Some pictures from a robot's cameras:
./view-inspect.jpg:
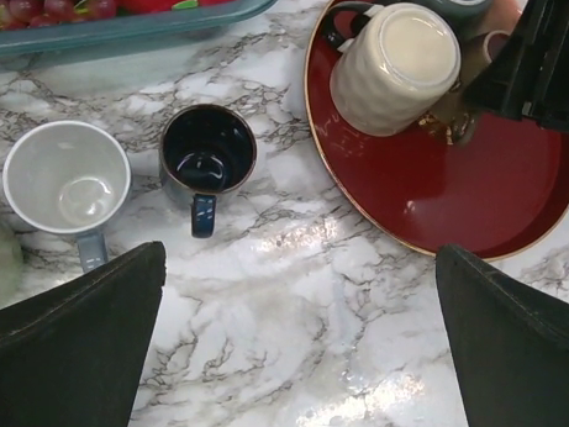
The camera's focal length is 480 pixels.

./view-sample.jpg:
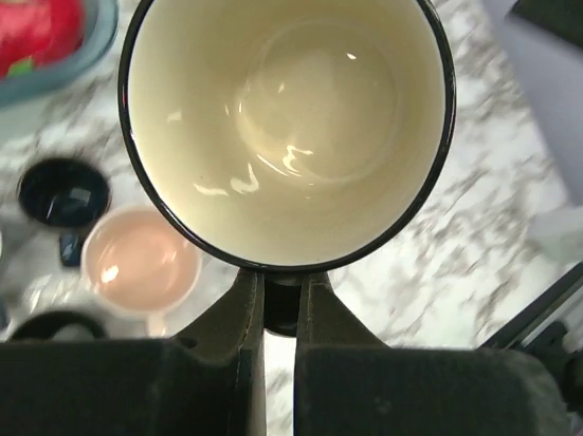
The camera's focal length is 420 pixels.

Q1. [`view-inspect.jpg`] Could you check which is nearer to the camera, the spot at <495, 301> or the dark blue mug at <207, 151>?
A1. spot at <495, 301>

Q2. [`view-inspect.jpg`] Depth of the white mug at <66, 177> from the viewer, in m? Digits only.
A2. 0.360

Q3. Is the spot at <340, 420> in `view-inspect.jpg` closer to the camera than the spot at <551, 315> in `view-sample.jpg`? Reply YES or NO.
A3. YES

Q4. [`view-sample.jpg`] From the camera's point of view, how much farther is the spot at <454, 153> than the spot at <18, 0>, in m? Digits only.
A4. 0.279

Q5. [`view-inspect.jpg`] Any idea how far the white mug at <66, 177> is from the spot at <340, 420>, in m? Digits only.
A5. 0.281

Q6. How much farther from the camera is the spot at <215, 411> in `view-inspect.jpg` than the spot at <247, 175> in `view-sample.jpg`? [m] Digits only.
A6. 0.221

